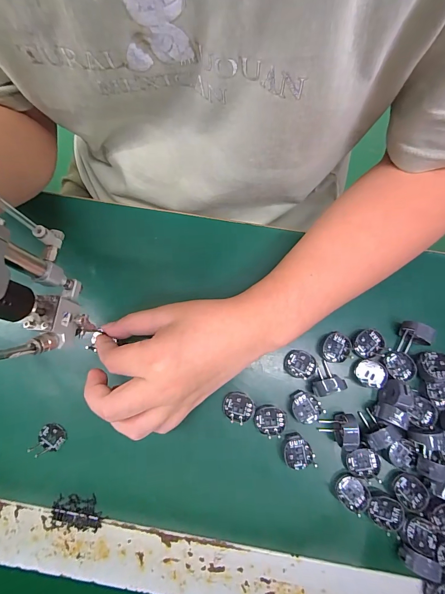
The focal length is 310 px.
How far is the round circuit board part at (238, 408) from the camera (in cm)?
28.7
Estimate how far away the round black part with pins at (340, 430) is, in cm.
27.4
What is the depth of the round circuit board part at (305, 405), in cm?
28.5
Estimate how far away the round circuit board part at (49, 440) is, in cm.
28.5
